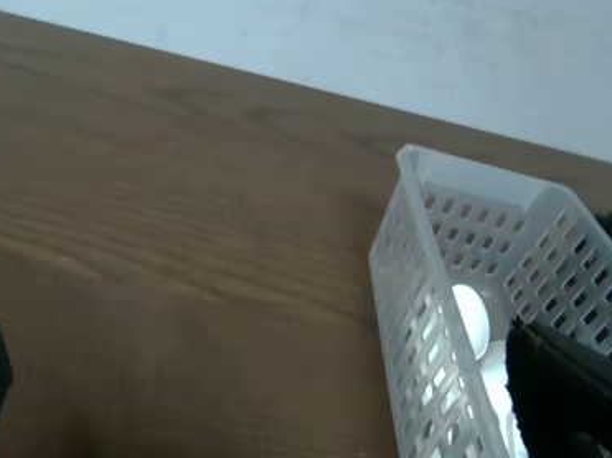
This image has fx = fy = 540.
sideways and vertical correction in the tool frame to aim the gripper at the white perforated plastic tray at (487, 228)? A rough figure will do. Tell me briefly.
Shift 17 centimetres to the right and 14 centimetres down.
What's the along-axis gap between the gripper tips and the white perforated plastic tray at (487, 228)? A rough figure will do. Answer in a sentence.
The fingertips would draw level with the white perforated plastic tray at (487, 228) after a forward move of 25 centimetres.
